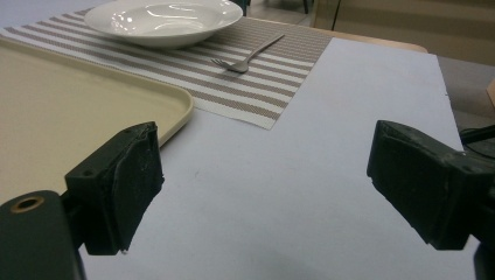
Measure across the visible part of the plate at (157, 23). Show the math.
Real size ≈ 17.8 cm
Edge pixels: (86, 24), (231, 24)
Size in pixels = 231 - 86 = 145 px
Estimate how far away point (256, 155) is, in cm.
19.5
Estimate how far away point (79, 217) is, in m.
0.064
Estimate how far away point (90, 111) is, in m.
0.226
